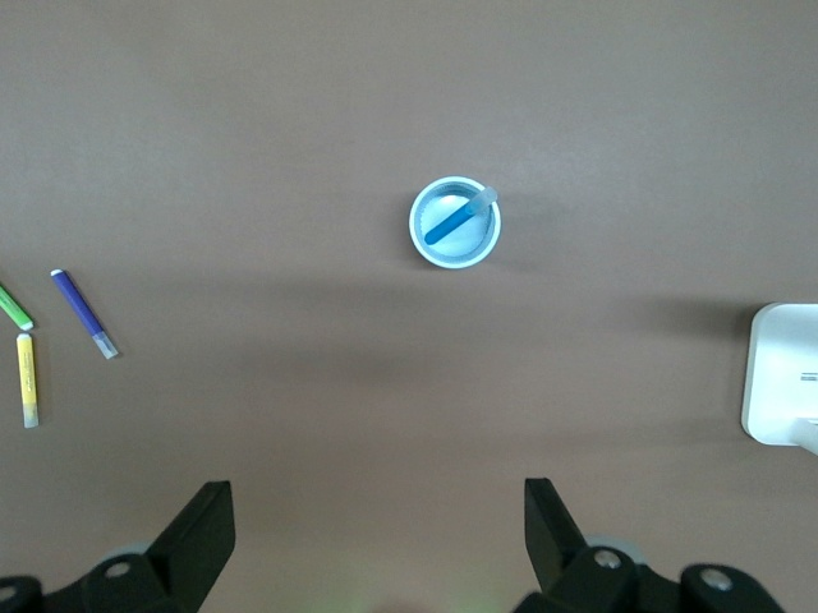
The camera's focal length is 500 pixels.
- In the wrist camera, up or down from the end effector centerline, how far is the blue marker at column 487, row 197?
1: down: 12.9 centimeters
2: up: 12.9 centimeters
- 2
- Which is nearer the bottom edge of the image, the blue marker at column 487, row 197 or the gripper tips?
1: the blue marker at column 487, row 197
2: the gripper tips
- 2
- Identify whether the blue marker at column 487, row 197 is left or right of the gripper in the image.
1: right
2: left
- 1
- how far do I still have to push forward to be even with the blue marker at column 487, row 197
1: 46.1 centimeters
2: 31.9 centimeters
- 2
